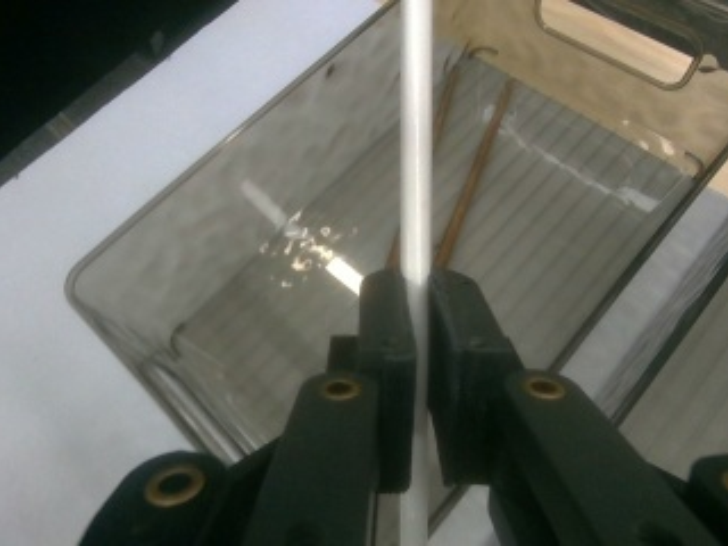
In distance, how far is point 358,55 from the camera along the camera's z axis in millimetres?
230

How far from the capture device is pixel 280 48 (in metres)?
0.327

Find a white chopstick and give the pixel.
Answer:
(415,137)

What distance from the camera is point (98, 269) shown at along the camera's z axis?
192 millimetres

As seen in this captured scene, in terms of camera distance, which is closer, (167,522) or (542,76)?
(167,522)

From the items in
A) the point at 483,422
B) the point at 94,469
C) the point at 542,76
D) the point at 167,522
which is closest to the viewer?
the point at 167,522

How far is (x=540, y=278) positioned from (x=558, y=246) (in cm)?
2.0

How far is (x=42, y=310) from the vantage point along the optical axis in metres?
0.270

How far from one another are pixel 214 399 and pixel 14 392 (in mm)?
108

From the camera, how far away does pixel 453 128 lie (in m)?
0.281

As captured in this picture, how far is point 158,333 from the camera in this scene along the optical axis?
9.54 inches

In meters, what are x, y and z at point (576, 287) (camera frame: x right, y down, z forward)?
(0.102, 0.007, 0.234)

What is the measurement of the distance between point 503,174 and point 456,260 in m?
0.058

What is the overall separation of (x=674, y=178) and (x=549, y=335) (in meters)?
0.109

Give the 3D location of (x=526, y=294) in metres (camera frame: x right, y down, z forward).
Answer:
(0.078, 0.010, 0.236)

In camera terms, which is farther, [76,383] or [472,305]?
[76,383]

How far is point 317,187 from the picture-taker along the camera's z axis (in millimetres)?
270

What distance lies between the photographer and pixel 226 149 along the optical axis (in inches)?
8.09
